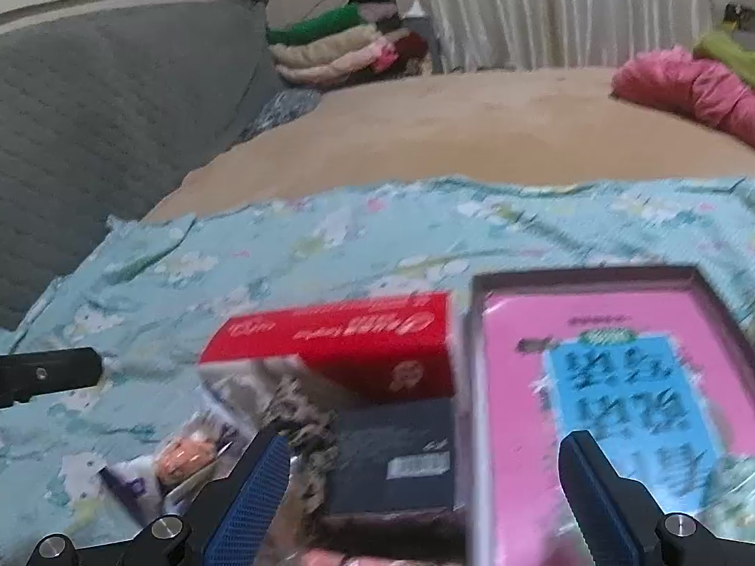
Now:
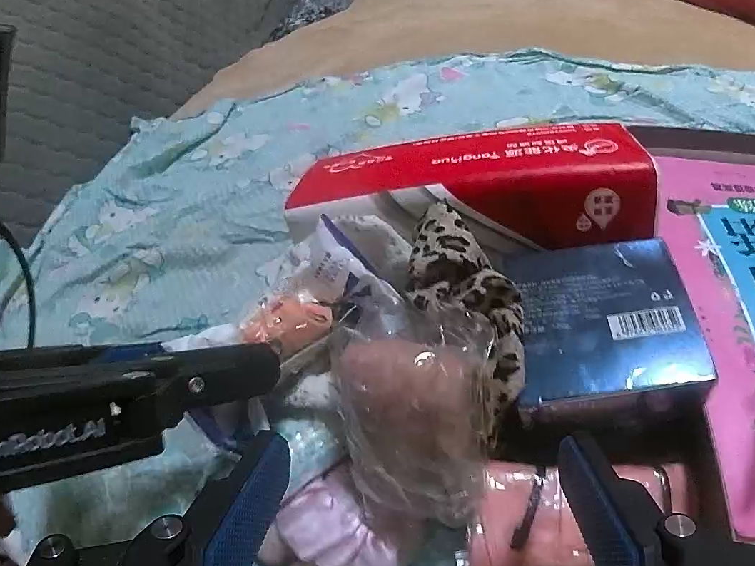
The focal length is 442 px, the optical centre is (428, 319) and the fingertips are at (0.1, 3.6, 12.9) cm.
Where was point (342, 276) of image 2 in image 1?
[219, 424]
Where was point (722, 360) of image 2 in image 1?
[524, 485]
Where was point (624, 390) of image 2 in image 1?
[388, 512]
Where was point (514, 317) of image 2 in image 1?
[323, 459]
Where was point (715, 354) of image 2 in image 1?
[516, 480]
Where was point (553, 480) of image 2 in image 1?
[356, 564]
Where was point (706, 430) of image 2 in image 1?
[467, 543]
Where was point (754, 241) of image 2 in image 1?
[594, 373]
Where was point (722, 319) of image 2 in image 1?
[535, 450]
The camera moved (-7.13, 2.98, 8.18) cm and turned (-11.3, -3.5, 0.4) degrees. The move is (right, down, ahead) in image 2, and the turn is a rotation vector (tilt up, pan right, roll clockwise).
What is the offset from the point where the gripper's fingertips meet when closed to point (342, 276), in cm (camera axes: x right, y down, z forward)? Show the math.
Match in image 1: (219, 424)
Lens distortion: too large to triangulate
Depth by eye ≈ 16.4 cm
Right of the camera = (x - centre x) × depth / focal length = (342 - 428) × 16.4 / 442 = -3.2 cm
Down from the camera = (y - centre y) × depth / focal length = (276 - 319) × 16.4 / 442 = -1.6 cm
From the fingertips = (right, down, depth) - fingertips = (-3.2, -1.6, 16.4) - (0.1, 3.6, 12.9) = (-3.3, -5.2, 3.5) cm
If I closed now, would that point be between the fingertips? no
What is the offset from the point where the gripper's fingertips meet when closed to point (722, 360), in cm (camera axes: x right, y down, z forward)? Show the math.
Match in image 1: (524, 485)
Lens distortion: too large to triangulate
Depth by eye ≈ 18.7 cm
Right of the camera ≈ 14.9 cm
Down from the camera ≈ 2.0 cm
From the fingertips = (right, down, depth) - fingertips = (14.9, 2.0, 18.7) - (0.1, 3.6, 12.9) = (14.8, -1.6, 5.8) cm
If I closed now, would that point be between the fingertips? no
